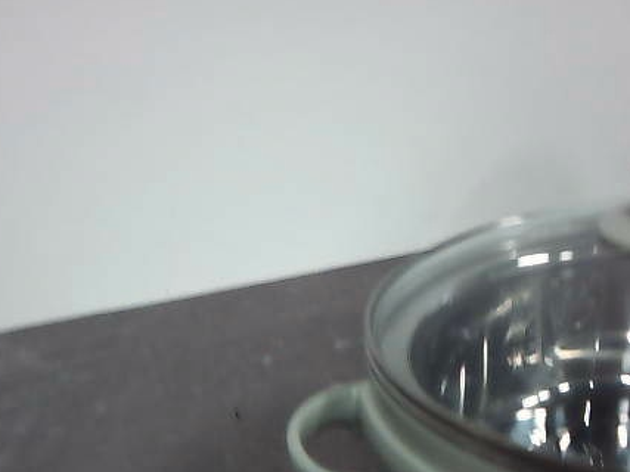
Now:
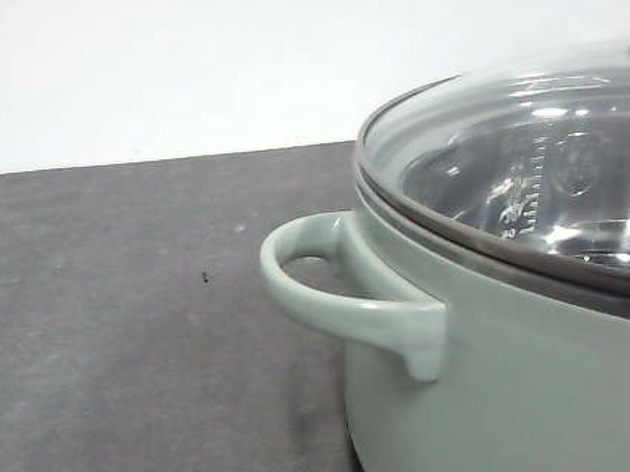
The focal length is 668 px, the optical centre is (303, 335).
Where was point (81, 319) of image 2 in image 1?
[125, 467]
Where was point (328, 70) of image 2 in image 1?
[338, 202]
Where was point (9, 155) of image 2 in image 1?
[51, 305]
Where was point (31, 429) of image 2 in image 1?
out of view
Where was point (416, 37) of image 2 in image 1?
[417, 167]
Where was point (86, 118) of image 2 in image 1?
[120, 266]
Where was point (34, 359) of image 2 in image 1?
out of view
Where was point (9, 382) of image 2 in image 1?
out of view
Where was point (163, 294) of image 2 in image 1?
[199, 435]
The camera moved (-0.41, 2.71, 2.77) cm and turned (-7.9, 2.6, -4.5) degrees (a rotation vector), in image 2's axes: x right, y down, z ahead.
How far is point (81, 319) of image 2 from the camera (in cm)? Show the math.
Same point in image 1: (125, 467)
Lens distortion: small
Without the rotation = (125, 467) rotated by (7.9, -2.6, 4.5) degrees = (89, 359)
Disparity in y = 359 - 319 = 40 px
Pixels from centre = 359 - 335 = 24 px
Depth = (focal length · move down - pixels from centre · move ahead) / disparity = (668 · 2.71 - 24 · 2.77) / 40 = (1810.28 - 66.48) / 40 = 1743.8 / 40 = 43.6 cm
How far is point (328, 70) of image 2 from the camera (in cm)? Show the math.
Same point in image 1: (338, 202)
Lens distortion: small
Without the rotation = (338, 202) rotated by (7.9, -2.6, 4.5) degrees = (323, 105)
Disparity in y = 105 - 70 = 35 px
Pixels from centre = 105 - 335 = -230 px
Depth = (focal length · move down - pixels from centre · move ahead) / disparity = (668 · 2.71 - (-230) · 2.77) / 35 = (1810.28 - (-637.1)) / 35 = 2447.38 / 35 = 69.9 cm
